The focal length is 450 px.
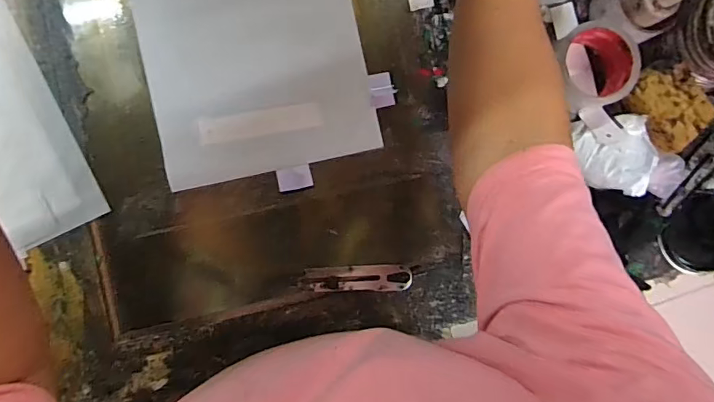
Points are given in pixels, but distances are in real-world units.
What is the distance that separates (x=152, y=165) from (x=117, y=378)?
0.801 feet

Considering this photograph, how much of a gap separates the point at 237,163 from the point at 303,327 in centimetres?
20.7

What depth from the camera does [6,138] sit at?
48.2cm

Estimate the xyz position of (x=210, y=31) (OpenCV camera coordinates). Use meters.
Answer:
(-0.167, -0.193, 0.500)

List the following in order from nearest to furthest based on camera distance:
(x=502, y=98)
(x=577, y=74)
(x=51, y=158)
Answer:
(x=502, y=98) → (x=51, y=158) → (x=577, y=74)

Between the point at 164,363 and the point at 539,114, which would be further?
the point at 164,363

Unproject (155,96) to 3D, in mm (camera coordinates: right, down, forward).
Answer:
(-230, -119, 500)

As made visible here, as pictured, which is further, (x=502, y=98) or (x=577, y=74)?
(x=577, y=74)

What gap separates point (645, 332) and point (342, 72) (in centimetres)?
40.5

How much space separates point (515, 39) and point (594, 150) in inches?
9.69

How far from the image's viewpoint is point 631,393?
0.704 feet

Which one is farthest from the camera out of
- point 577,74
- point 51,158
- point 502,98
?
point 577,74

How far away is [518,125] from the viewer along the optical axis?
1.127 feet

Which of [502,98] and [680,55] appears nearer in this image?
[502,98]

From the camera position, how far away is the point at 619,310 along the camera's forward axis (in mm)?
250

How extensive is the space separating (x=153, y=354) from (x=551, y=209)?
44.8 cm

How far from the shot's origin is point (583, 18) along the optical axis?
21.47 inches

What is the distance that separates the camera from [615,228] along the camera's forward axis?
56.6 cm

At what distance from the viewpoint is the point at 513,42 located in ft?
1.129

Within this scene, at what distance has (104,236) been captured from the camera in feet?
1.636

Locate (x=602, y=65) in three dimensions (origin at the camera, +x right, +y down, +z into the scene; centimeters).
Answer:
(28.6, -15.9, 53.4)

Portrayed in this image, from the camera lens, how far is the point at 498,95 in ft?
1.141

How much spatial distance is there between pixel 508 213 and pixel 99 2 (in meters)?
0.503
